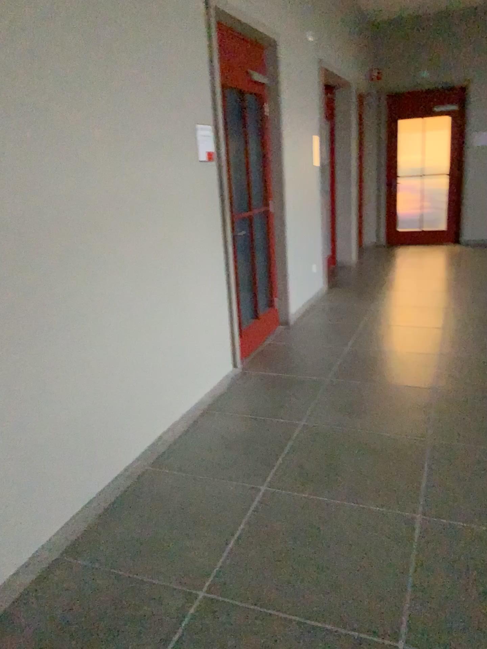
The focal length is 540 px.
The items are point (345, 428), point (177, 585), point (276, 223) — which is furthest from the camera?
point (276, 223)

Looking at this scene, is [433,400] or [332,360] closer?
[433,400]

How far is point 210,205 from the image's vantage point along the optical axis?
346 centimetres

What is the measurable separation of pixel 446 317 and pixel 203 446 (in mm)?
2995

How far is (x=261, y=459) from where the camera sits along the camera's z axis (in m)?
2.77

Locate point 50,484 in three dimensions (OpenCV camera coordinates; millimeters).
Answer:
(-772, 672, 2166)

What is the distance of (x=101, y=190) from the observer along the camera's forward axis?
239cm

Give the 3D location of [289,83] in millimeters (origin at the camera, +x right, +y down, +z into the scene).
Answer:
(423, -2117, 4871)

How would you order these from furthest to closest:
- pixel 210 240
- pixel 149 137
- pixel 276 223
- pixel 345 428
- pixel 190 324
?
pixel 276 223 > pixel 210 240 > pixel 190 324 > pixel 345 428 > pixel 149 137

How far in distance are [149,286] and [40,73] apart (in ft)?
3.72

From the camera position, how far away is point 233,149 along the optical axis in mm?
3990

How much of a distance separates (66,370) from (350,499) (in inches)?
53.3

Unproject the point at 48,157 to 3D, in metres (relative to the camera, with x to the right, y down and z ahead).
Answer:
(-0.75, -0.62, 2.07)

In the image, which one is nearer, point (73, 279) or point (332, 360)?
point (73, 279)

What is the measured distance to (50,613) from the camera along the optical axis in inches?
73.5

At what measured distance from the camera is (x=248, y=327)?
434 cm

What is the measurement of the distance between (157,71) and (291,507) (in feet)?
7.38

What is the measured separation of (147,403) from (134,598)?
3.58ft

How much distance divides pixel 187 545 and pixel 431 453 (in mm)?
1323

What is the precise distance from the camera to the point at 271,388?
12.0 ft

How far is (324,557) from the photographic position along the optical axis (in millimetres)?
2051

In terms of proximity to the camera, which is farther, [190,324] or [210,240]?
[210,240]

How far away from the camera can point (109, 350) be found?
251 cm
